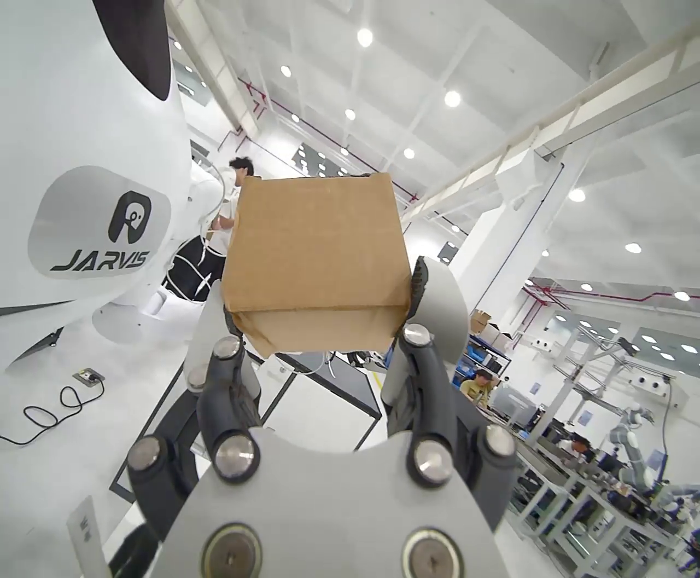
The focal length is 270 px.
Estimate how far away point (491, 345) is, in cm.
459.5
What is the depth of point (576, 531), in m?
2.457
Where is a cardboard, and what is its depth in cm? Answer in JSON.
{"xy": [317, 273], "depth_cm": 10.3}
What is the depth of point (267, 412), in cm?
98.6
